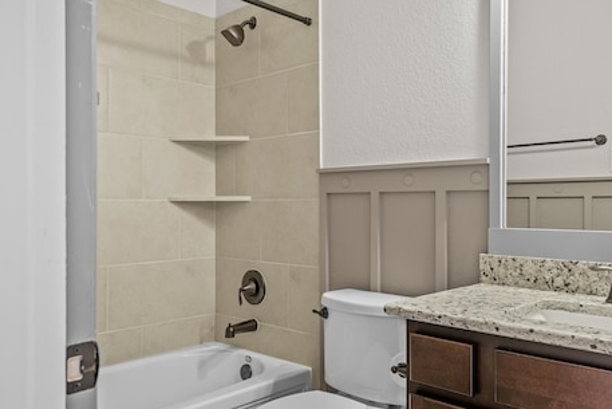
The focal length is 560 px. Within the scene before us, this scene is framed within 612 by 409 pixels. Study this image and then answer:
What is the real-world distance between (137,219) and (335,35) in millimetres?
1174

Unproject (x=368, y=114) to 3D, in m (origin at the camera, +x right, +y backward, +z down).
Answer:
(0.24, -2.15, -0.34)

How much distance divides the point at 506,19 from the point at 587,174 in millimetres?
546

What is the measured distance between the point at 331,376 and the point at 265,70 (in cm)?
136

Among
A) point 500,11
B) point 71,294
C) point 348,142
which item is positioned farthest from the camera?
point 348,142

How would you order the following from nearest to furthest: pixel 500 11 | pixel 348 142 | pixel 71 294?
pixel 71 294 < pixel 500 11 < pixel 348 142

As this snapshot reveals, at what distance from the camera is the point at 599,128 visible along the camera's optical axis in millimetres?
1621

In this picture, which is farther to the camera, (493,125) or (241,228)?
(241,228)

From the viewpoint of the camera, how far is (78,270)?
0.65 m

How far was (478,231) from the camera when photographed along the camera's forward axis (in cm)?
184

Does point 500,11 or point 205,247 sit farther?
point 205,247

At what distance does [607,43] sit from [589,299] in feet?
2.38

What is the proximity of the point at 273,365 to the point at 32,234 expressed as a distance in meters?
1.92

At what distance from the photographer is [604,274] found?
5.16 feet

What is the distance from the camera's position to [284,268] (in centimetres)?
247

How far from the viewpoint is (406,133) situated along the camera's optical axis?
2030mm

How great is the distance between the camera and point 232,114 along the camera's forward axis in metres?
2.71

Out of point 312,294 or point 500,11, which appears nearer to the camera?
point 500,11

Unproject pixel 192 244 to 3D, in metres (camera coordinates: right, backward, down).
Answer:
(-0.55, -2.70, 0.19)

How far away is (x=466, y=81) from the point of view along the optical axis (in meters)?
1.86

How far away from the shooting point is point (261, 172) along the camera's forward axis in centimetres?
257

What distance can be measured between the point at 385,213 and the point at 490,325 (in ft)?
2.96

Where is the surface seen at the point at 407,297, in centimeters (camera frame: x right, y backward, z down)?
(37, -203, 33)
